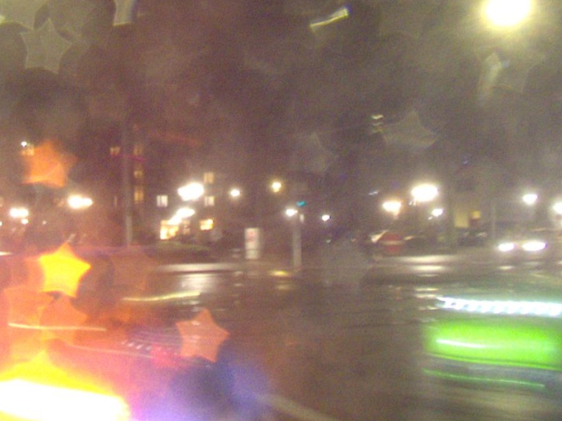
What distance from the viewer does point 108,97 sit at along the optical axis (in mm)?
64520

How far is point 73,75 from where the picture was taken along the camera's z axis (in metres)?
62.2

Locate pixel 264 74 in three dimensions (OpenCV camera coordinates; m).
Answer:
(-1.64, -12.11, 68.98)

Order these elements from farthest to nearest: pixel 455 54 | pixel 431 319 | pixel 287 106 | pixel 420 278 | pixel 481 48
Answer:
1. pixel 287 106
2. pixel 481 48
3. pixel 455 54
4. pixel 420 278
5. pixel 431 319

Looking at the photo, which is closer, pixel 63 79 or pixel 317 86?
pixel 63 79

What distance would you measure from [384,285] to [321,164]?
47.6 m

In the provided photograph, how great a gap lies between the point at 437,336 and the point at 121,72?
30.3 m

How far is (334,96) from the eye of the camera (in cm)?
6169

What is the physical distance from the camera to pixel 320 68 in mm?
65486

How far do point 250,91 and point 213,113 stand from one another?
464cm

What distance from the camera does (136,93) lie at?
223ft

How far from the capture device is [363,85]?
5946 centimetres

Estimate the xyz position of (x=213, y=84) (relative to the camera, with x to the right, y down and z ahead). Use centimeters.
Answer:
(-685, -1265, 7631)

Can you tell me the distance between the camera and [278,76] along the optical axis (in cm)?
7075

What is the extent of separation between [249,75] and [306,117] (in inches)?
247

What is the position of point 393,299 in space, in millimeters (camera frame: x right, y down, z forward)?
(2979, 2387, 21567)

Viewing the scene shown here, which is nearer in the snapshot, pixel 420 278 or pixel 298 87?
pixel 420 278

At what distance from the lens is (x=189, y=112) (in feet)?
219

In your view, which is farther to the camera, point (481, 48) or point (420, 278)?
point (481, 48)

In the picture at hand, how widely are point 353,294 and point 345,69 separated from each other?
158 feet

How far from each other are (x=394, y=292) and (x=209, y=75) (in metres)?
57.6

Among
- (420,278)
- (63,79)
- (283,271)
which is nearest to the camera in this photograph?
(420,278)

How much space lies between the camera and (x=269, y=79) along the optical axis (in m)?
70.8
